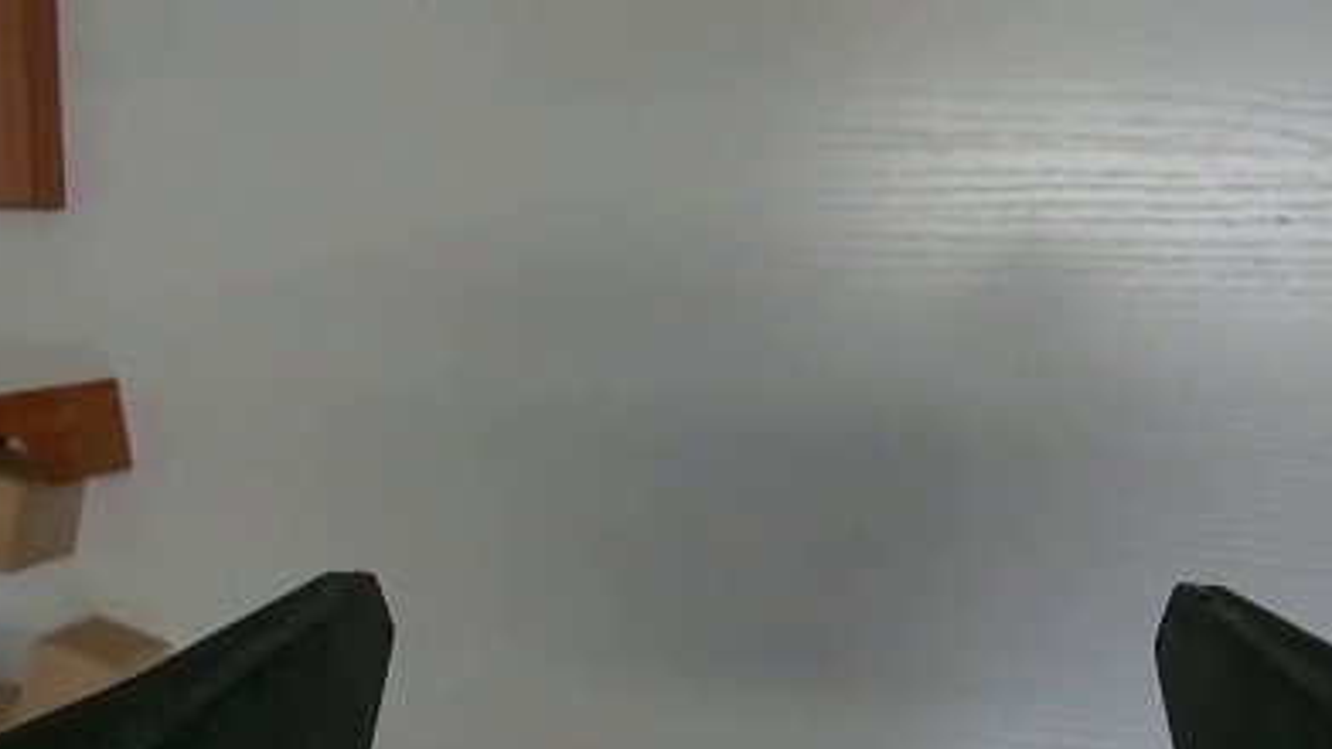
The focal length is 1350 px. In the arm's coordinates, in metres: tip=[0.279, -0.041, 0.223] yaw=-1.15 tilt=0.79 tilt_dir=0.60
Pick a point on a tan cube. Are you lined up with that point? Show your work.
Tan cube: at (1, 522)
Where the gripper would land if it went straight down: (923, 425)
Offset right in the image ≈ -0.279 m
Offset up in the image ≈ -0.029 m
Image right, in the arm's axes = (cos(yaw), sin(yaw)) = (cos(-1.15), sin(-1.15)) = (0.408, -0.913)
Image up, in the arm's axes = (-sin(yaw), cos(yaw)) = (0.913, 0.408)
Move = offset right × image right + offset up × image up = -0.279 × (0.408, -0.913) + (-0.029) × (0.913, 0.408) = (-0.140, 0.243) m
Goal = tip + move = (0.279, -0.041) + (-0.140, 0.243) = (0.139, 0.202) m
Length of the move = √((-0.140)² + 0.243²) = 0.280 m
Lined up (within 0.02 m)? 0.280 ≥ 0.02, so no
